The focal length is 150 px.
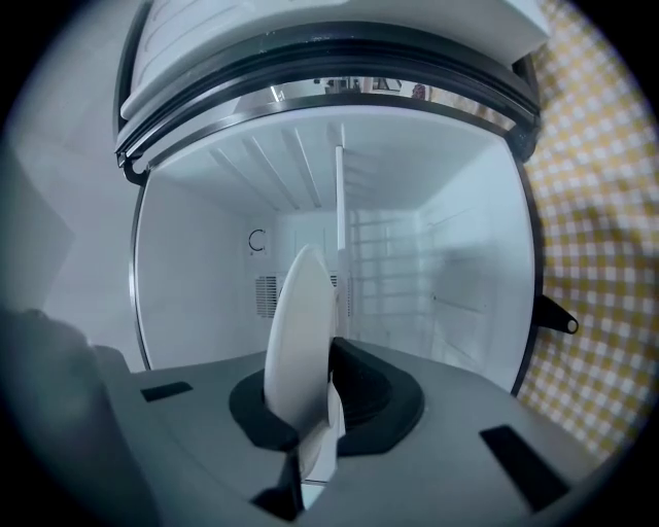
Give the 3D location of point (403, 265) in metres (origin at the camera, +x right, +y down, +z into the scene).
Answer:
(0.142, 0.003, 0.285)

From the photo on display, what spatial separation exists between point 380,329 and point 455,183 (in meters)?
0.280

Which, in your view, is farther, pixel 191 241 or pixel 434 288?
pixel 434 288

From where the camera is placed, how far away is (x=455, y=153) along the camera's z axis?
11.9 centimetres

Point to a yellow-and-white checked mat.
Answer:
[608,227]

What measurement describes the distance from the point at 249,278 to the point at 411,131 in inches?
13.94

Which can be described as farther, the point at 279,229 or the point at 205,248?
the point at 279,229

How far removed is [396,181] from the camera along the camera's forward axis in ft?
0.626

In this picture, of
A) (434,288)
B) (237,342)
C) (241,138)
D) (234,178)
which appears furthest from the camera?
(237,342)

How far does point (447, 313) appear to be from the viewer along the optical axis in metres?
0.208

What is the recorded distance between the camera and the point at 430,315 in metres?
0.255

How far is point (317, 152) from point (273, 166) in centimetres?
5.5

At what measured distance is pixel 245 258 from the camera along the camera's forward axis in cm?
31.4

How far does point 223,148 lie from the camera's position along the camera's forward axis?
0.382ft

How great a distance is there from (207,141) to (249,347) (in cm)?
37.8

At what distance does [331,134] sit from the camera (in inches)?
4.60

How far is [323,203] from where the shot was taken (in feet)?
0.867

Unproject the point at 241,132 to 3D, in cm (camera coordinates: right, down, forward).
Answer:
(-7.8, -11.6, 10.3)
